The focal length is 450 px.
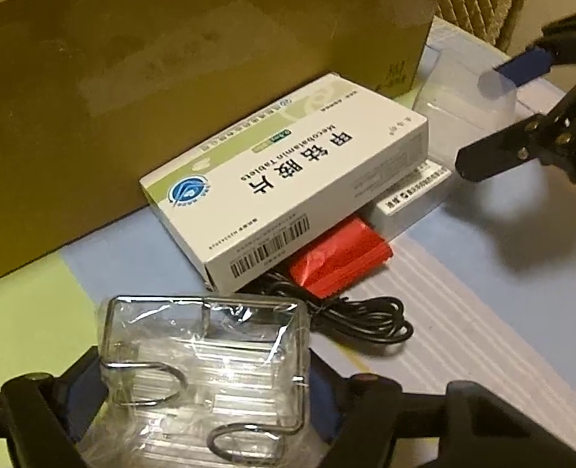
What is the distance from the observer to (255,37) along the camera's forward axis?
18.6 centimetres

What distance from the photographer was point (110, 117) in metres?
0.16

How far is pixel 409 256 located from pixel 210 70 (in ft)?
0.43

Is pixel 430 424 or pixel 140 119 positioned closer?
pixel 430 424

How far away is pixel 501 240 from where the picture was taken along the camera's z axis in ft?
0.80

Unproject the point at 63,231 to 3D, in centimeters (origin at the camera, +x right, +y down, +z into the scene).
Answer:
(-10.3, -0.1, 18.9)

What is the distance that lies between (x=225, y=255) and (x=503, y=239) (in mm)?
171

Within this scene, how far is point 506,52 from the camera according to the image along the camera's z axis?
823 mm

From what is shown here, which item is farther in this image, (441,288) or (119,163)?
(441,288)

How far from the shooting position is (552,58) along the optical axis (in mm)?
229

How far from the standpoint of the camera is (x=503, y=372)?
0.623 feet

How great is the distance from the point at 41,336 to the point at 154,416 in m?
0.07

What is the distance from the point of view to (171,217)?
178mm

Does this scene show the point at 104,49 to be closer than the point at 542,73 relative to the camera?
Yes

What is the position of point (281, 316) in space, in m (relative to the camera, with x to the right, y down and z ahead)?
(-0.002, 0.027, 0.148)

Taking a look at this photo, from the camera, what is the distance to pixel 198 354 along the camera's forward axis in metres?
0.14

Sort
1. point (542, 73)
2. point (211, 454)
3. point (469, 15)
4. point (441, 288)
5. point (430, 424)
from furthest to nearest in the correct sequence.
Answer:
1. point (469, 15)
2. point (542, 73)
3. point (441, 288)
4. point (211, 454)
5. point (430, 424)

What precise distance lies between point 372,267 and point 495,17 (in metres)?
0.77

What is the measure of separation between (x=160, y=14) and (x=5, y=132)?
0.233 ft

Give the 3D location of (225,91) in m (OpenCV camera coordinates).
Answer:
(-0.027, -0.065, 0.198)

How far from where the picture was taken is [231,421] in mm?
132

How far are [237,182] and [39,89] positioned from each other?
87 mm

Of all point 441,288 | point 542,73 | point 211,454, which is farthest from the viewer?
point 542,73
